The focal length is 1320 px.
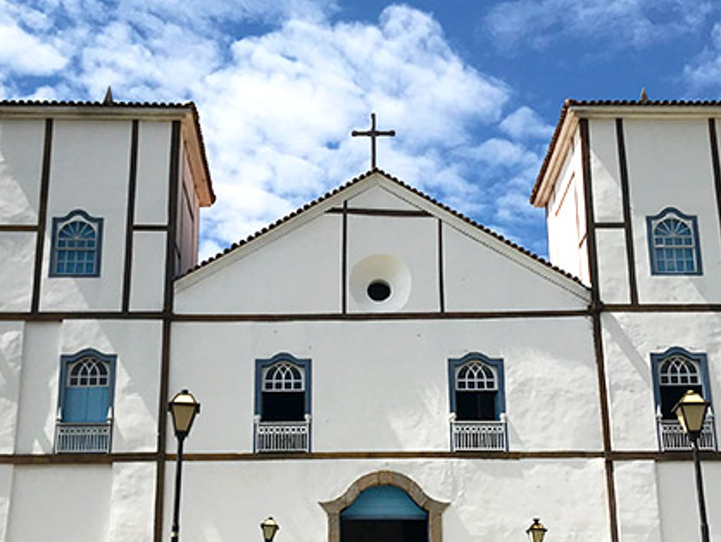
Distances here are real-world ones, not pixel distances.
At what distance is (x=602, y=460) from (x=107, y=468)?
29.3 ft

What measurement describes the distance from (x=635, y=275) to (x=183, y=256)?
30.0 feet

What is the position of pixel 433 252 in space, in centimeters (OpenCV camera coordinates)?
(142, -35, 2567)

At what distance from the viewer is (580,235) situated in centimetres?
2633

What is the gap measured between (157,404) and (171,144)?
5.27 metres

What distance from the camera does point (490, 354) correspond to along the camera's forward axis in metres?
24.9

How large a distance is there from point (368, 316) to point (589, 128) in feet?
19.3

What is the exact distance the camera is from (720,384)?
2440 centimetres

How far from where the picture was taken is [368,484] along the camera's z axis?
945 inches

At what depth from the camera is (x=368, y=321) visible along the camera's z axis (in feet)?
82.5

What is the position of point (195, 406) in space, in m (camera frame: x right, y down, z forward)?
(-1.97, 1.63, 16.23)

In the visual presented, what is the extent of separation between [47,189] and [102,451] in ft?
17.4

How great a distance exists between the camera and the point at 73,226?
2585 cm

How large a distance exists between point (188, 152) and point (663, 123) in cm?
980

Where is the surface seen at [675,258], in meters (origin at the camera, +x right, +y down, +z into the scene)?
(6.12, -0.25, 25.35)

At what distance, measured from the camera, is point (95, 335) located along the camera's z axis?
82.0 feet

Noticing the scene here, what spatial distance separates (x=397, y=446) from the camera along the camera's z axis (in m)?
24.3

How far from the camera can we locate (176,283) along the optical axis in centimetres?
2541
